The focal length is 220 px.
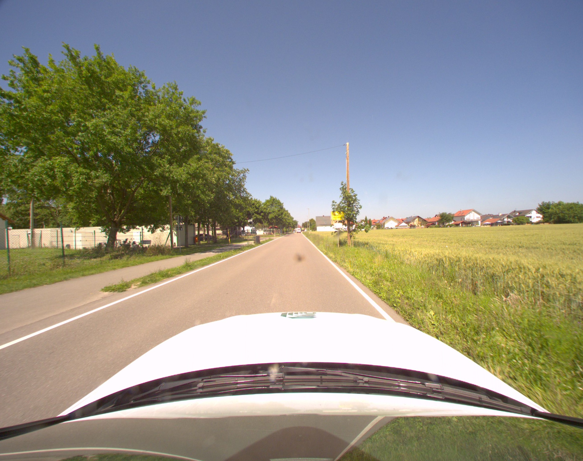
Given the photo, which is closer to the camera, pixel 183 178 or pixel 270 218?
pixel 183 178

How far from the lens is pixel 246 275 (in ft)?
24.6

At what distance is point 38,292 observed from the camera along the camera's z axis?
5849 mm

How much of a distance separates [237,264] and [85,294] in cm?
520

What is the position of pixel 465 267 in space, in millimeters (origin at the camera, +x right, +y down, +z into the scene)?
(4156, 933, 5326)

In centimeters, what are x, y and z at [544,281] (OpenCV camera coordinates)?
(420, 87, 368)

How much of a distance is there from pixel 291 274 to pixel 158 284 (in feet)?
13.3

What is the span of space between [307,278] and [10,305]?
7.03m

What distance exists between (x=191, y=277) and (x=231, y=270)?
1.54 m

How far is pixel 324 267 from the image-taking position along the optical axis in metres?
8.94

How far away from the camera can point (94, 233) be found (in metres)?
28.6

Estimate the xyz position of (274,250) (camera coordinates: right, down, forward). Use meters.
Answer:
(-1.66, 1.65, 17.23)

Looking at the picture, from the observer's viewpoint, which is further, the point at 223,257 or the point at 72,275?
the point at 223,257

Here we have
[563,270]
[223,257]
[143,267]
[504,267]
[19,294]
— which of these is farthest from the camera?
[223,257]

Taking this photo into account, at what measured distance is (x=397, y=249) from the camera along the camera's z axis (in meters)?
9.87

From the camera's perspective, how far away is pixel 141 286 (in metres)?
6.29

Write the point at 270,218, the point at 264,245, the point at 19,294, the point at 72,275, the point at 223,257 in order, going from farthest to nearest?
1. the point at 270,218
2. the point at 264,245
3. the point at 223,257
4. the point at 72,275
5. the point at 19,294

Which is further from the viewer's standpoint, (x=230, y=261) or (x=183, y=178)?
(x=183, y=178)

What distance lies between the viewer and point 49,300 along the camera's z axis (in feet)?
16.7

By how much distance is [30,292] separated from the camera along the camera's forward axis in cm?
573

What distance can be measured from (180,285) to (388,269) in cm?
629

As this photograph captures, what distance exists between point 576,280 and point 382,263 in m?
4.92

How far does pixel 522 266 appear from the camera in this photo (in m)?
4.39
